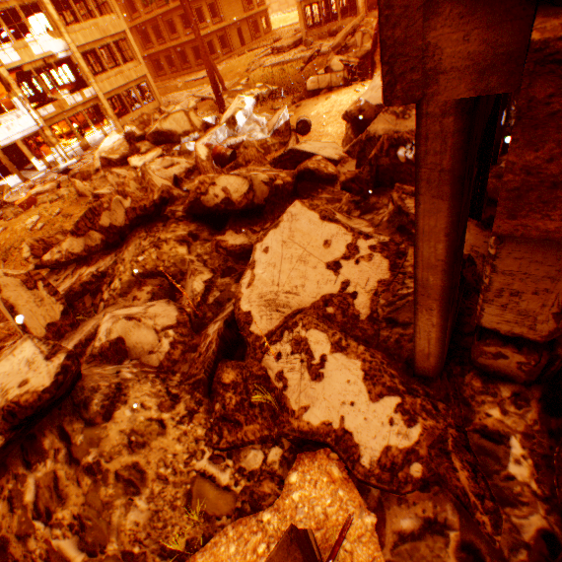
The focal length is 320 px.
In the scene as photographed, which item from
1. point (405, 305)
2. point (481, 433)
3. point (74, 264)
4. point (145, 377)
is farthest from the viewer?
point (74, 264)

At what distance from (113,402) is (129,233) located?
3.39 meters

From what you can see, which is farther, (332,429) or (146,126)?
(146,126)

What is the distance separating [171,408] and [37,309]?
2681 mm

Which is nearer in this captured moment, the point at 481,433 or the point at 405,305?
the point at 481,433

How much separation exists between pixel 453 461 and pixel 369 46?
62.6 ft

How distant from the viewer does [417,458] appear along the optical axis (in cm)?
219

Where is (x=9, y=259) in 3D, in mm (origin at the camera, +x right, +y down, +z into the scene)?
(-8799, -686, 10021)

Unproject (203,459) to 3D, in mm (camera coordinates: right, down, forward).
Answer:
(-651, 1495, 2634)

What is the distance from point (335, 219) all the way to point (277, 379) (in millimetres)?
1943

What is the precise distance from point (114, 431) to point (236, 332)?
5.11ft

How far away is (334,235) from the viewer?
12.0 ft

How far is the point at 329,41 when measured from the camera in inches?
933

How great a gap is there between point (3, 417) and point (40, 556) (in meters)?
1.11

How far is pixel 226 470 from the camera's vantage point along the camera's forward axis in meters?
2.59

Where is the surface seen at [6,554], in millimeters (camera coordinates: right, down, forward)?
(-2192, 2180, 2483)

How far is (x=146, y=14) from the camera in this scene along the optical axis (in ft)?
122

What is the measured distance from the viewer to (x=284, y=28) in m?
49.5

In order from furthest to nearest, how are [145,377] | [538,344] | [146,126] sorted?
[146,126] > [145,377] > [538,344]

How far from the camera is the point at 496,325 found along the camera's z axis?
5.96ft

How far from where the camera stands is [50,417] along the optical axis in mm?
2706

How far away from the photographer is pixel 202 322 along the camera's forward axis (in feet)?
13.8

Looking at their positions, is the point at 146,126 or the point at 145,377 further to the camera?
the point at 146,126
